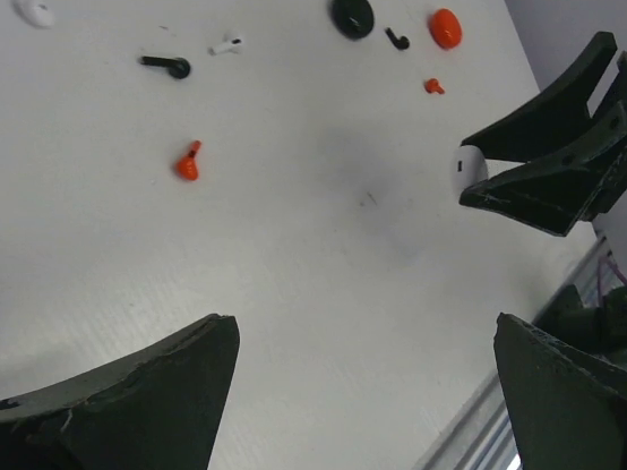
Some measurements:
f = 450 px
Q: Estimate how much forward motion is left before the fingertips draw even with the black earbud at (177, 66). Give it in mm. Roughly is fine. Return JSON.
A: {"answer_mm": 226}
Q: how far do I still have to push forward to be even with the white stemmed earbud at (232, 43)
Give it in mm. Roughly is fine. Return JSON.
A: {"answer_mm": 275}
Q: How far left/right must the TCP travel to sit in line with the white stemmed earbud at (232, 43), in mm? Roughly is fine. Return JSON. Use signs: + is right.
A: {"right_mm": -106}
